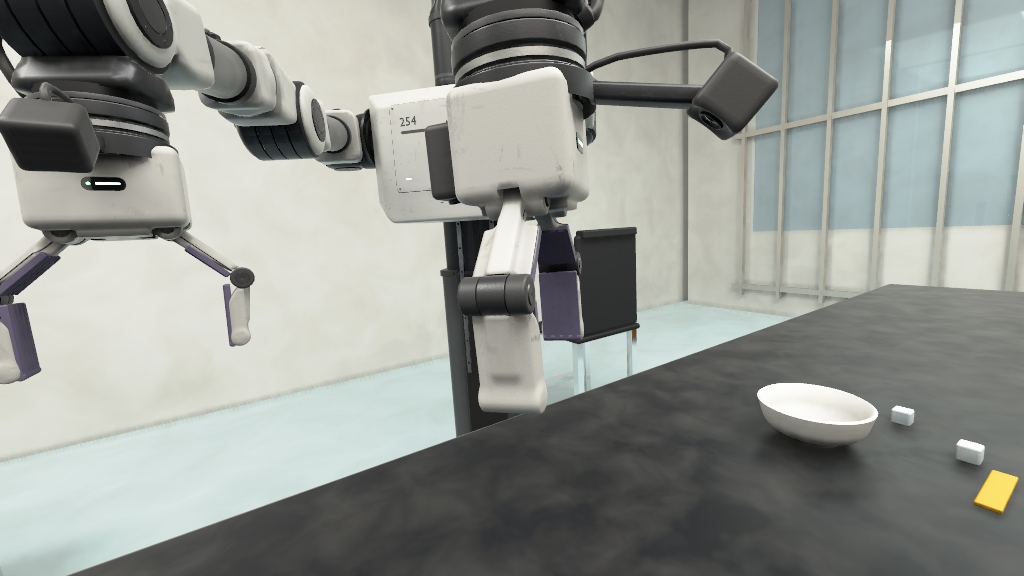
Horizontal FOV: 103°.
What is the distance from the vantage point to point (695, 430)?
15.83 inches

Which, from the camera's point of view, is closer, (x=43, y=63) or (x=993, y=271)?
(x=43, y=63)

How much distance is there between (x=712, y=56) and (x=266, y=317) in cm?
488.7

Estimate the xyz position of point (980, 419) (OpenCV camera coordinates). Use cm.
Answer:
(44.6, 12.5, 39.1)

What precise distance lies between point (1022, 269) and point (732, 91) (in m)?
4.301

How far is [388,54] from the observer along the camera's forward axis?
9.715 ft

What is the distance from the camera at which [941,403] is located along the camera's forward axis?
0.426 m

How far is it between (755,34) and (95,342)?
5692mm

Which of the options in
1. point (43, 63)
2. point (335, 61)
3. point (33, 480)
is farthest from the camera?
point (335, 61)

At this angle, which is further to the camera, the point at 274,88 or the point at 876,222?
the point at 876,222

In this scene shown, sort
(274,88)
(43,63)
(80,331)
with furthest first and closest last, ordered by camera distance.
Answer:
(80,331), (274,88), (43,63)

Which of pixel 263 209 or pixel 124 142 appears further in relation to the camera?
pixel 263 209

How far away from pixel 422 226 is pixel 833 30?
380.6 centimetres

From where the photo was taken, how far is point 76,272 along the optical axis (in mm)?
2191

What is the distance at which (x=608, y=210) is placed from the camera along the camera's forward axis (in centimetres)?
429.8

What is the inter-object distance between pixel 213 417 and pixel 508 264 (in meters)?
3.068

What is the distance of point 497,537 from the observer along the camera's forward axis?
0.911 feet

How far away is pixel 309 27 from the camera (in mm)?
2678

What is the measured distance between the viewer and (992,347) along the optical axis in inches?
22.81

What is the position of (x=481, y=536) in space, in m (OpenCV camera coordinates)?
(-0.021, 0.169, 0.280)

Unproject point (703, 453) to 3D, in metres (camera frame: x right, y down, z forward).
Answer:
(0.169, 0.146, 0.362)

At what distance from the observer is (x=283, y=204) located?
2.685m

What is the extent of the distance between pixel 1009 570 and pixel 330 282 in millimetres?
3081
